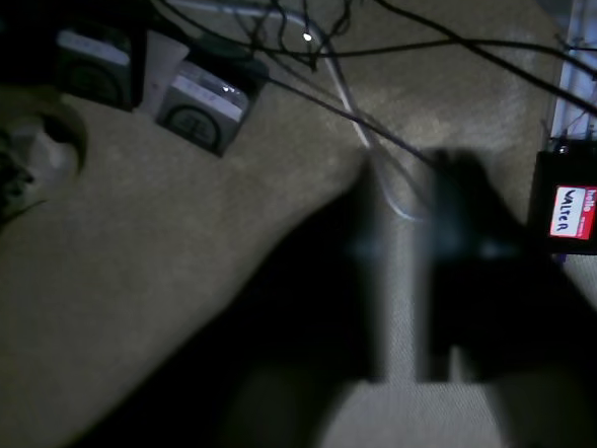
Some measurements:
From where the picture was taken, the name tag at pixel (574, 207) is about 62.1 cm away.
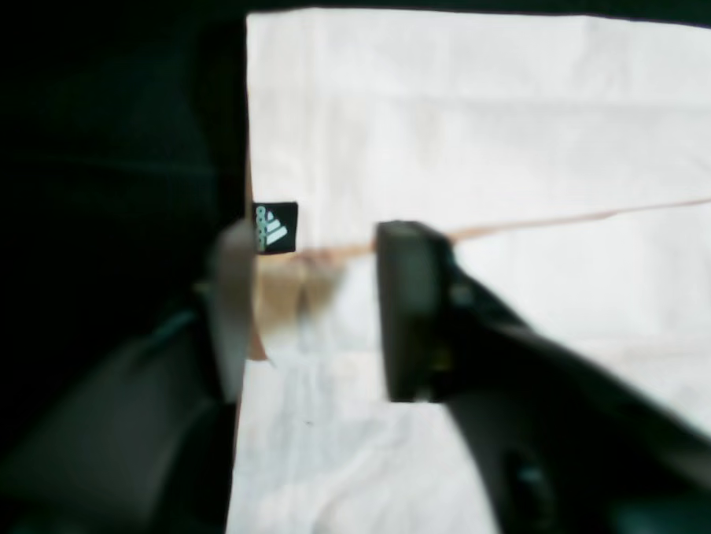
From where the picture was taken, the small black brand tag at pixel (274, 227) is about 15.3 cm away.
